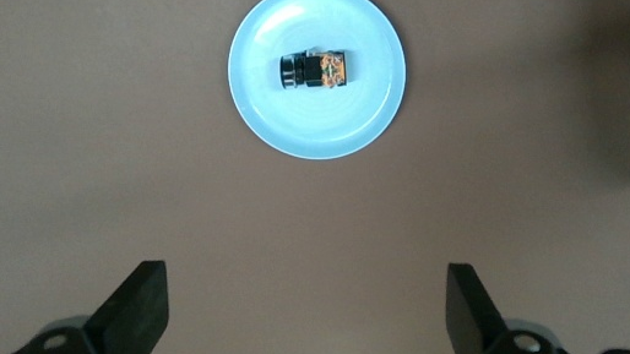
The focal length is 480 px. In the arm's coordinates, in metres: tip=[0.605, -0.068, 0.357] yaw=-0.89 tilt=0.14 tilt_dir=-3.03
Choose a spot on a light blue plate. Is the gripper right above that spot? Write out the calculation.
Light blue plate: pixel (310, 123)
Going straight down, the gripper lands at: (351, 101)
Error right in the picture ≈ -0.046 m
Error up in the picture ≈ -0.025 m
Picture right, in the arm's axes = (cos(yaw), sin(yaw)) = (cos(-0.89), sin(-0.89)) = (0.629, -0.777)
Picture up, in the arm's axes = (-sin(yaw), cos(yaw)) = (0.777, 0.629)
Move = error right × picture right + error up × picture up = -0.046 × (0.629, -0.777) + (-0.025) × (0.777, 0.629) = (-0.048, 0.020) m
Goal = tip + move = (0.605, -0.068) + (-0.048, 0.020) = (0.557, -0.048) m
Length of the move = √((-0.048)² + 0.020²) = 0.052 m
Lined up (within 0.02 m)? 0.052 ≥ 0.02, so no
